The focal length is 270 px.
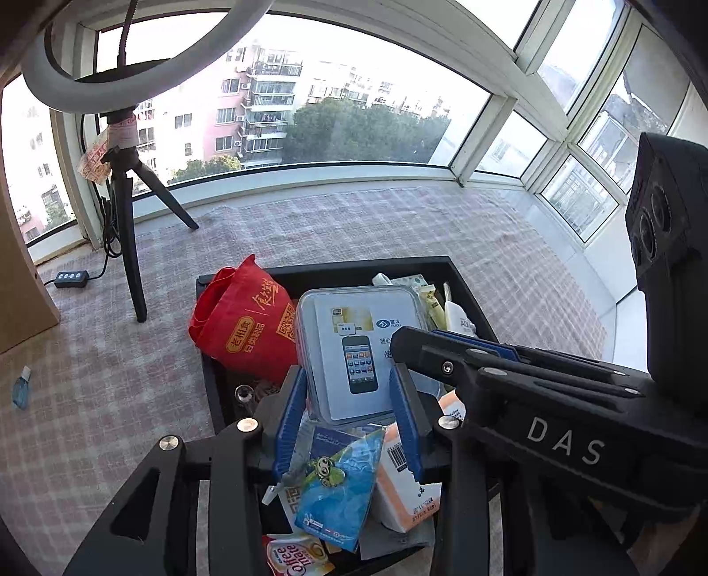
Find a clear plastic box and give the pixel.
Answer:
(359, 355)

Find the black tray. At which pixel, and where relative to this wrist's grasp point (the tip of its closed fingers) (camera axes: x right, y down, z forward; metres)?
[310, 270], offset (-0.044, -0.064, 0.159)

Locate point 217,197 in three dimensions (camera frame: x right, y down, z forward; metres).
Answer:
(-0.218, -0.164, 0.385)

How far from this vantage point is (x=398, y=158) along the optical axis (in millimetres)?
579

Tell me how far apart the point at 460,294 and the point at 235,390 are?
0.303 meters

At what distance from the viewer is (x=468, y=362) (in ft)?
0.286

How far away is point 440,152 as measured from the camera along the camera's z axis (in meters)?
0.618

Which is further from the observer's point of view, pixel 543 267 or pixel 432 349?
pixel 543 267

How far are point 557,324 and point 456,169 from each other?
1.591 feet

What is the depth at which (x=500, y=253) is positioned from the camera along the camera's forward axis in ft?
1.773

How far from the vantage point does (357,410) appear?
0.108m

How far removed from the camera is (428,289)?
0.344 metres

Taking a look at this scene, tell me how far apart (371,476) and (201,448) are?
5.06 inches

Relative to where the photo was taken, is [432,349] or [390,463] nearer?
[432,349]

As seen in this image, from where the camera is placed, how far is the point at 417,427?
78 millimetres

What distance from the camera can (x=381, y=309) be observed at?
0.127 metres

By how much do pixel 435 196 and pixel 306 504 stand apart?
0.621 meters

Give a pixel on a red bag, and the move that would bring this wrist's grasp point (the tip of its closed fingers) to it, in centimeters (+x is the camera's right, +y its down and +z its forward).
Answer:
(248, 323), offset (-7.9, -1.5, 6.8)

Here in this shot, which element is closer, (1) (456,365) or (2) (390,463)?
(1) (456,365)

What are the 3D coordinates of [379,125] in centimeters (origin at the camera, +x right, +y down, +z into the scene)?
(5.6, -34.6, 46.7)
